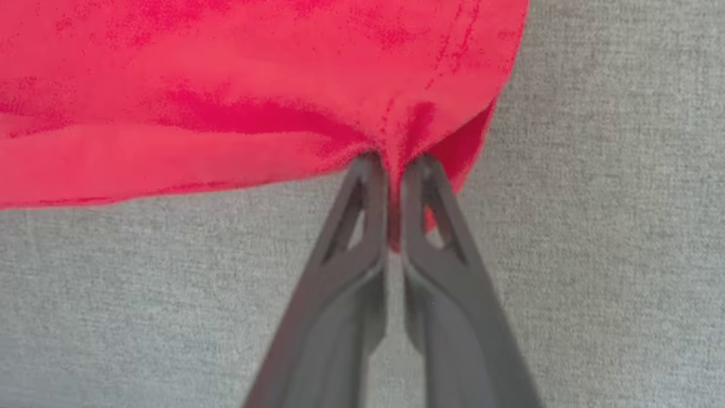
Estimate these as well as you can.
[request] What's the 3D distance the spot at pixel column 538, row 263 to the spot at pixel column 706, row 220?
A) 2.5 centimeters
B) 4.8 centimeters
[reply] B
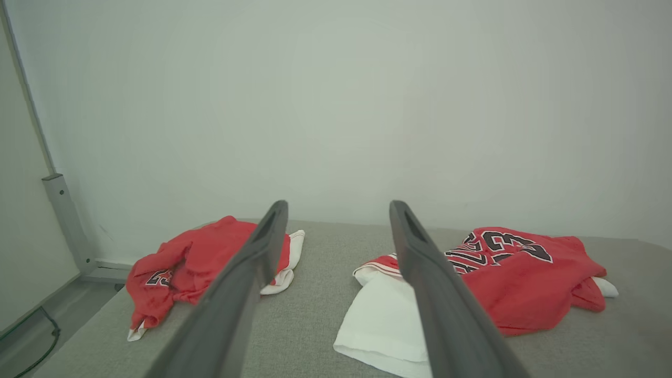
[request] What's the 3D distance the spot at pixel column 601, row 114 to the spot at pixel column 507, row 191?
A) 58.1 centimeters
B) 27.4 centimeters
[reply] B
